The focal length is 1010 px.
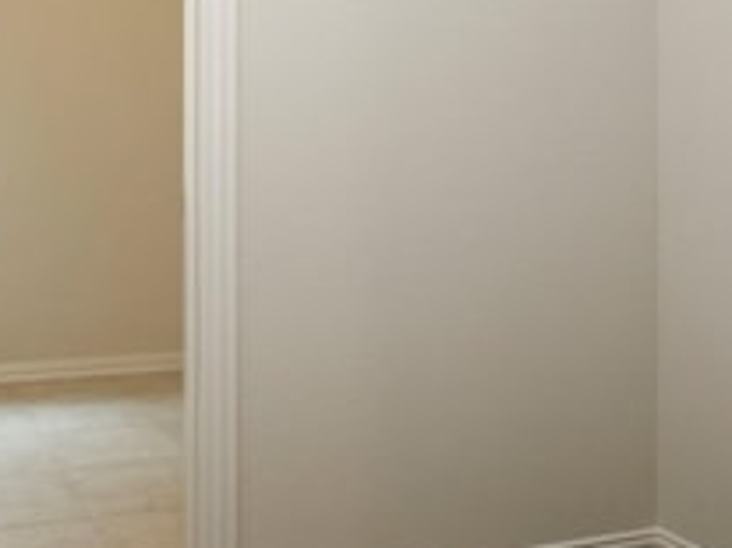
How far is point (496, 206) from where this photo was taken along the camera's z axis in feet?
8.67

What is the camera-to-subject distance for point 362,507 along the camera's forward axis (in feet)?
8.40

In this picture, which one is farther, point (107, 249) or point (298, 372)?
point (107, 249)

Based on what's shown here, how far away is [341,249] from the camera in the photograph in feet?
8.06

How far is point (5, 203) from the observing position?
5078 mm

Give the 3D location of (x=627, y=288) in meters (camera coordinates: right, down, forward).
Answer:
(0.70, 0.03, 2.85)

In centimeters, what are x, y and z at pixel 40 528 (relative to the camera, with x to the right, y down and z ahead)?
(-98, 75, 307)

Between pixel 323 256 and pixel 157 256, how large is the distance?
3187mm

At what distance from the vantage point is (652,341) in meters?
2.90

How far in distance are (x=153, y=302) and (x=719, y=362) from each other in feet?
11.1

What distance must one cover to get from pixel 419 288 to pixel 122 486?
1.52 metres

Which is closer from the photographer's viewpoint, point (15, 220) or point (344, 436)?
point (344, 436)

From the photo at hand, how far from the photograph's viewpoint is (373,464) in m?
2.56

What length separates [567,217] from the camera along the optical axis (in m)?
2.74

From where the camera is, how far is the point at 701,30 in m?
2.67

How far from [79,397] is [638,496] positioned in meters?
2.84

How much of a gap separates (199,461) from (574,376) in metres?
1.05

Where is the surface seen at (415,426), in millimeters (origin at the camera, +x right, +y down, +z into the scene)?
(114, 366, 2605)

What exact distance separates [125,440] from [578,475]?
2008mm

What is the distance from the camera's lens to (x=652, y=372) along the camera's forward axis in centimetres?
292

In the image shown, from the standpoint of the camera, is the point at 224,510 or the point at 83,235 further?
the point at 83,235
